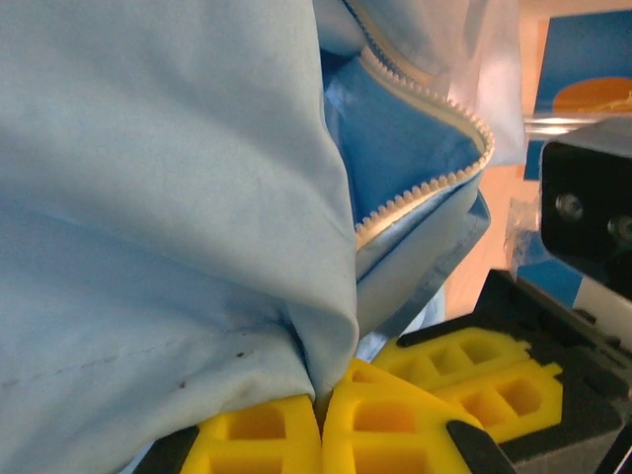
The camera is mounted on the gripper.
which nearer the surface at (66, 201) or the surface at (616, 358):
the surface at (66, 201)
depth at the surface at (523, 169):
32.3 inches
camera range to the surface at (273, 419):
2.8 inches
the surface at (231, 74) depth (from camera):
2.7 inches
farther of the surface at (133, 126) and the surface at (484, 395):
the surface at (484, 395)
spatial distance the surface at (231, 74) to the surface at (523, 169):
34.9 inches
